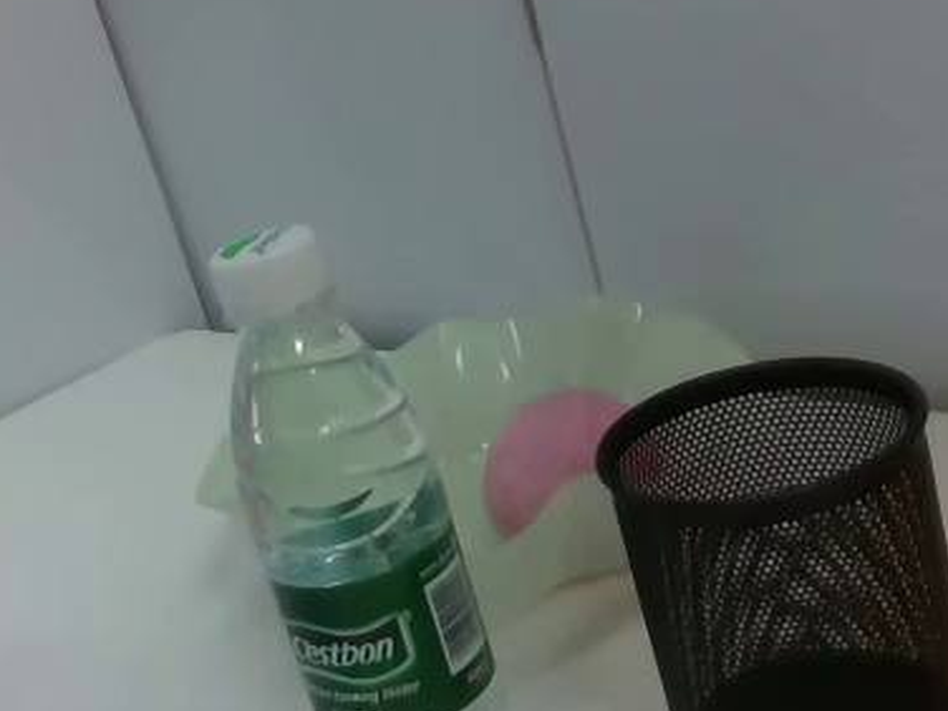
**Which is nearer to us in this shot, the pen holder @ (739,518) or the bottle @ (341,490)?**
pen holder

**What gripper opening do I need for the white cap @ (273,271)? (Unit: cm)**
3.2

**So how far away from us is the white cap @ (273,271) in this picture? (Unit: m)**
0.418

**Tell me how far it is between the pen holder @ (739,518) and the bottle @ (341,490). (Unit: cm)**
11.5

